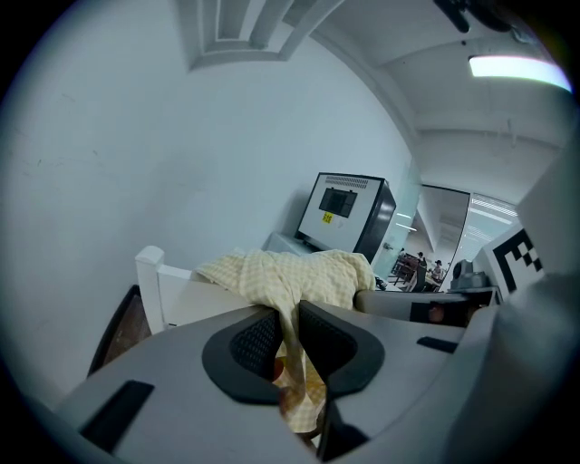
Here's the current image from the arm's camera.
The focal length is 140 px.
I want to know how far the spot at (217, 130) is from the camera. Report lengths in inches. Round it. Somewhere near 25 in.
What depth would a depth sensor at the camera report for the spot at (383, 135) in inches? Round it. About 46 in.
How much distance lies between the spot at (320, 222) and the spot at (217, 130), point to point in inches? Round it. Best guess: 32 in.
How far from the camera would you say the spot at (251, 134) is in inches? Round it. About 28 in from the camera.
